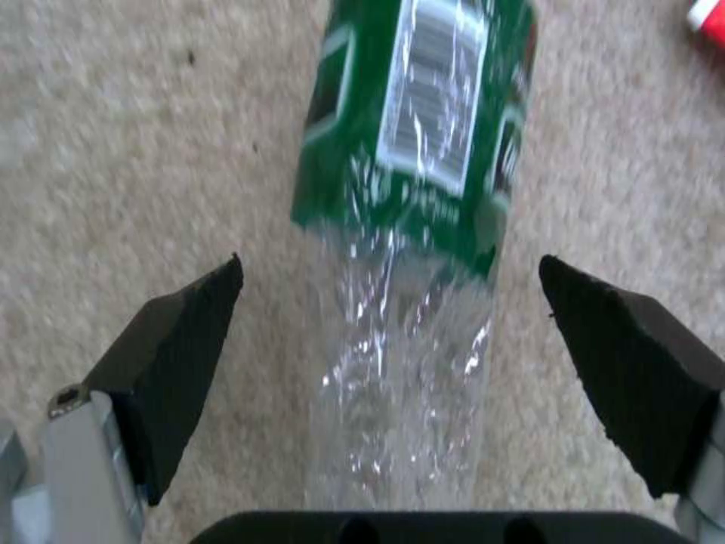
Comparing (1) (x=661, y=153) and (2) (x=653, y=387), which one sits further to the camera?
(1) (x=661, y=153)

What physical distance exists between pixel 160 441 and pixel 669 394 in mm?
108

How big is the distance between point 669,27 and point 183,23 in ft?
0.66

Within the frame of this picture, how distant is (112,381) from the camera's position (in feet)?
0.22

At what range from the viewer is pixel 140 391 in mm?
69

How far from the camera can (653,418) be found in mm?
81

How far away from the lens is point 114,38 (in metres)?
0.13

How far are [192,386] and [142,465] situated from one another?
2.0cm

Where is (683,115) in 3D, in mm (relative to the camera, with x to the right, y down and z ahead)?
(142, -53, 160)

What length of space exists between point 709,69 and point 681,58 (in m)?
0.01

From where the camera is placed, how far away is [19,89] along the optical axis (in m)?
0.12

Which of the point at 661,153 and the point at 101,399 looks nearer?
the point at 101,399

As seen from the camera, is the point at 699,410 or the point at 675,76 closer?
the point at 699,410

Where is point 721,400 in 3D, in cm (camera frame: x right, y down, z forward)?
(7.0, 1.8, 7.0)

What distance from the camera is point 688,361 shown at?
0.247 ft

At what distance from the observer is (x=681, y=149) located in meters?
0.16

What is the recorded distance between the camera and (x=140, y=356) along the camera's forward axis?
74 millimetres
